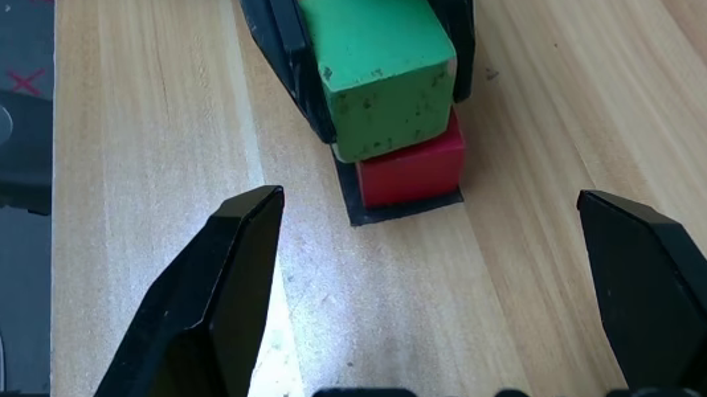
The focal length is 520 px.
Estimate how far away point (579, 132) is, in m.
0.234
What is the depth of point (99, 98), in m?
0.250
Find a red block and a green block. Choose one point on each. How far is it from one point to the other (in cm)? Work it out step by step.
Red block: pixel (416, 164), depth ≈ 20.2 cm
Green block: pixel (375, 62), depth ≈ 16.2 cm
Difference across the image ≈ 3.4 cm
Depth difference = 20.2 − 16.2 = 4.0 cm
Total distance = √(difference across the image² + depth difference²) = √(3.4² + 4.0²) = 5.2 cm
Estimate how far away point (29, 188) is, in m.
0.396
